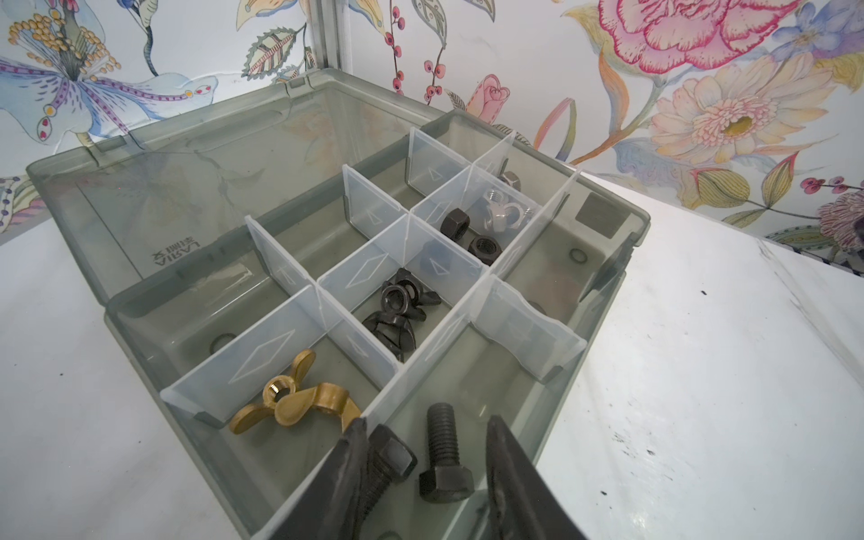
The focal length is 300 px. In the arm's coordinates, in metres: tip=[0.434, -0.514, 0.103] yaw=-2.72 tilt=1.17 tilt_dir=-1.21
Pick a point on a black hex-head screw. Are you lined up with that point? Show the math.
Black hex-head screw: pixel (448, 479)
Spot straight below the gripper: (411, 469)
Error right in the image ≈ 0.017 m
Error up in the image ≈ -0.004 m
Image right, in the arm's axes = (cos(yaw), sin(yaw)) = (cos(-2.72), sin(-2.72)) = (-0.912, -0.409)
Image up, in the arm's axes = (-sin(yaw), cos(yaw)) = (0.409, -0.912)
Move = error right × image right + error up × image up = 0.017 × (-0.912, -0.409) + (-0.004) × (0.409, -0.912) = (-0.017, -0.003) m
Goal = tip + move = (0.434, -0.514) + (-0.017, -0.003) = (0.417, -0.517) m
Length of the move = √((-0.017)² + (-0.003)²) = 0.017 m
Lined up (within 0.02 m)? 0.017 < 0.02, so yes
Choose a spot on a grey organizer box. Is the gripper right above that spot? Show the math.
Grey organizer box: pixel (229, 250)
Spot straight below the gripper: (411, 469)
Error right in the image ≈ -0.114 m
Error up in the image ≈ 0.100 m
Image right, in the arm's axes = (cos(yaw), sin(yaw)) = (cos(-2.72), sin(-2.72)) = (-0.912, -0.409)
Image up, in the arm's axes = (-sin(yaw), cos(yaw)) = (0.409, -0.912)
Move = error right × image right + error up × image up = -0.114 × (-0.912, -0.409) + 0.100 × (0.409, -0.912) = (0.145, -0.045) m
Goal = tip + move = (0.434, -0.514) + (0.145, -0.045) = (0.579, -0.559) m
Length of the move = √(0.145² + (-0.045)²) = 0.152 m
Lined up (within 0.02 m)? 0.152 ≥ 0.02, so no
